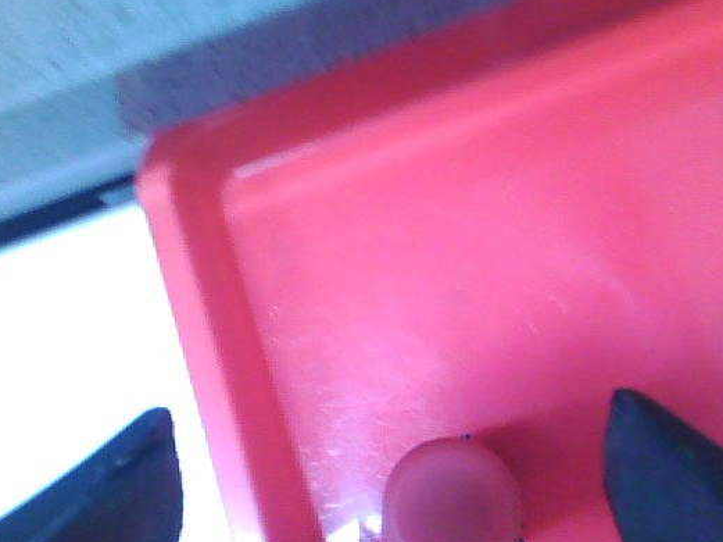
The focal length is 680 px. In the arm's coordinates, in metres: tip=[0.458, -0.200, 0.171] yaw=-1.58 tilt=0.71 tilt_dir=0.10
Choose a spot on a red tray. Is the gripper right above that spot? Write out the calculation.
Red tray: pixel (419, 245)
Going straight down, the gripper lands at: (429, 476)
Error right in the image ≈ -0.004 m
Error up in the image ≈ 0.095 m
Image right, in the arm's axes = (cos(yaw), sin(yaw)) = (cos(-1.58), sin(-1.58)) = (-0.009, -1.000)
Image up, in the arm's axes = (-sin(yaw), cos(yaw)) = (1.000, -0.009)
Move = error right × image right + error up × image up = -0.004 × (-0.009, -1.000) + 0.095 × (1.000, -0.009) = (0.095, 0.003) m
Goal = tip + move = (0.458, -0.200) + (0.095, 0.003) = (0.553, -0.197) m
Distance to move = √(0.095² + 0.003²) = 0.095 m
Lined up (within 0.02 m)? 0.095 ≥ 0.02, so no
